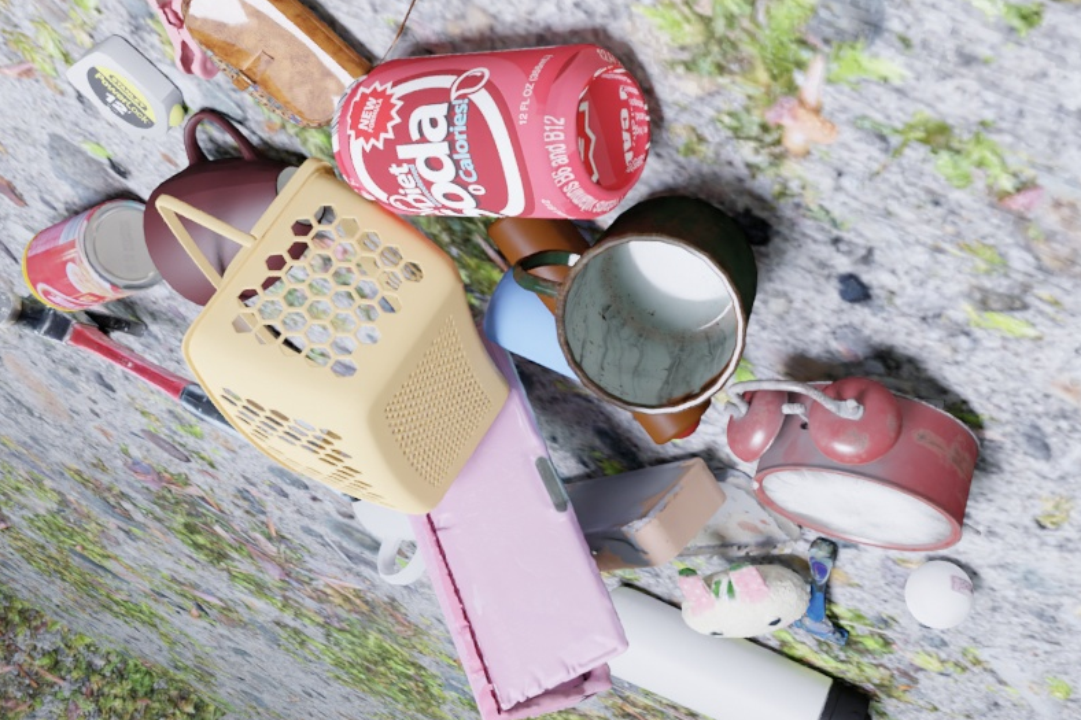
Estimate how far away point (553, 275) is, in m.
0.633
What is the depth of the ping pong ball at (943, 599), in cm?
75.5
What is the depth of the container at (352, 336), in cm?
68.8
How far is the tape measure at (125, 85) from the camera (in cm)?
75.7
